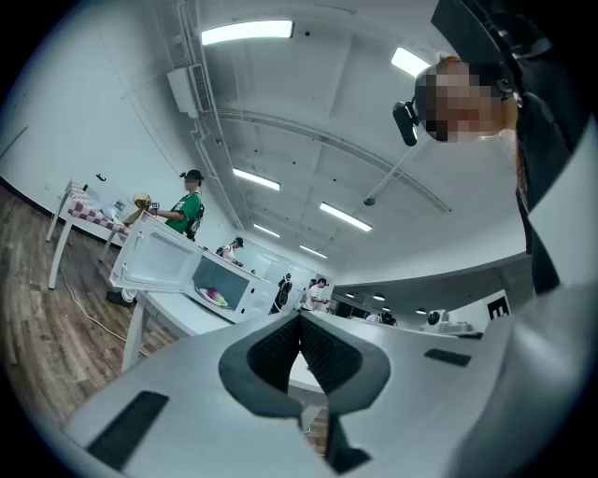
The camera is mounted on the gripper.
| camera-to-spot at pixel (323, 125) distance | 1.9m |
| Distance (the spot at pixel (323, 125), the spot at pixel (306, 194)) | 2.1m |
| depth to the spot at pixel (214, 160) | 3.0m |
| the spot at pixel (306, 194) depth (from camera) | 3.8m |
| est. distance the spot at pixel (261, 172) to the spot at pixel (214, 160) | 1.3m |
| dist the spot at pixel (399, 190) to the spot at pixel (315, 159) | 1.8m |
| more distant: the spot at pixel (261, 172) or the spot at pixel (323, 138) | the spot at pixel (261, 172) |
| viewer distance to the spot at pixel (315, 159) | 2.7m |
